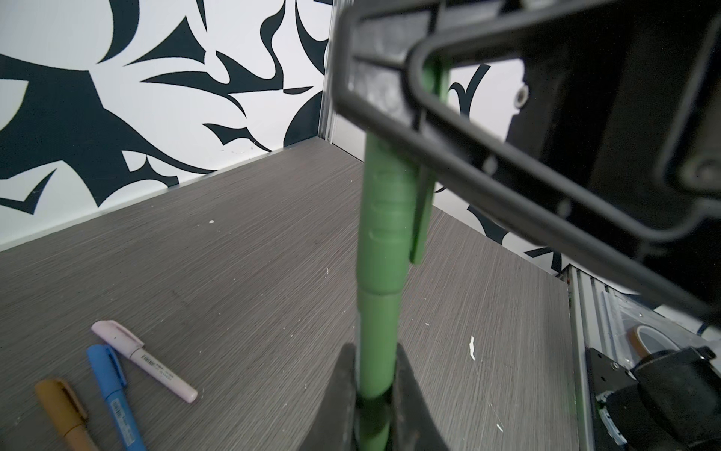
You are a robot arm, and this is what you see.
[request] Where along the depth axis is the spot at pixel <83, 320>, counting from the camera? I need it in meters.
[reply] Estimated at 0.287m.
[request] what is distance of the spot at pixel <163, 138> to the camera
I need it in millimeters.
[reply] About 448mm from the camera.
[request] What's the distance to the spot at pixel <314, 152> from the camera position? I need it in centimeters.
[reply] It's 69.7cm away.
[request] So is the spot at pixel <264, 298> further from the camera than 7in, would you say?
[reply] Yes.
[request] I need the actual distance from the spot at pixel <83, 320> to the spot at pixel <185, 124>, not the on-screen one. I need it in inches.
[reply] I'd say 12.9in.
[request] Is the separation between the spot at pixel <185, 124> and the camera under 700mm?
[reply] Yes.
